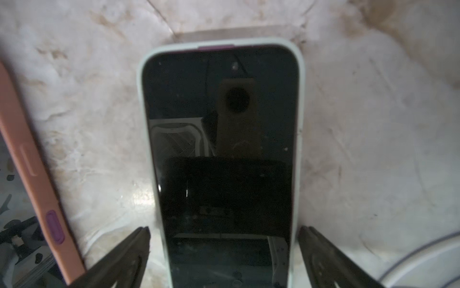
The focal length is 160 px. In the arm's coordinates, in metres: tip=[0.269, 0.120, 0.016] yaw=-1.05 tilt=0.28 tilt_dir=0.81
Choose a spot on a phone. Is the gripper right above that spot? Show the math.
Phone: at (221, 92)
Spot straight below the gripper: (227, 235)
Error right in the image ≈ -0.003 m
Error up in the image ≈ 0.075 m
Image right, in the arm's axes = (cos(yaw), sin(yaw)) = (cos(-1.05), sin(-1.05)) = (0.498, -0.867)
Image up, in the arm's axes = (-sin(yaw), cos(yaw)) = (0.867, 0.498)
Move = error right × image right + error up × image up = -0.003 × (0.498, -0.867) + 0.075 × (0.867, 0.498) = (0.064, 0.040) m
Goal = tip + move = (0.269, 0.120) + (0.064, 0.040) = (0.333, 0.160) m
Length of the move = √(0.064² + 0.040²) = 0.075 m
Lined up (within 0.02 m)? 0.075 ≥ 0.02, so no
